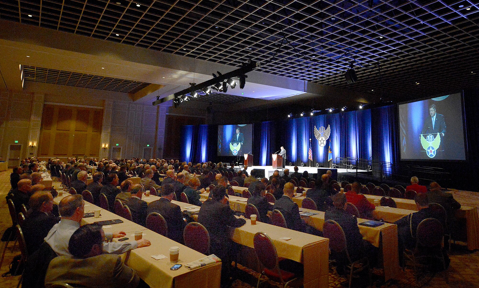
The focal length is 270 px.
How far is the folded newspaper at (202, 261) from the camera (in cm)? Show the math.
Opposite edges: (185, 266), (218, 257)
True size ≈ 30.5 cm
Size in pixels = √((218 − 185)² + (266 − 257)²) = 34 px
Depth = focal length × true size / size in pixels = 270 × 30.5 / 34 = 242.2 cm
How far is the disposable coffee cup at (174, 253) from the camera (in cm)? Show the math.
Opposite edges: (174, 246), (174, 262)
True size ≈ 13.9 cm
Size in pixels = 262 − 246 = 16 px
Depth = focal length × true size / size in pixels = 270 × 13.9 / 16 = 234.6 cm
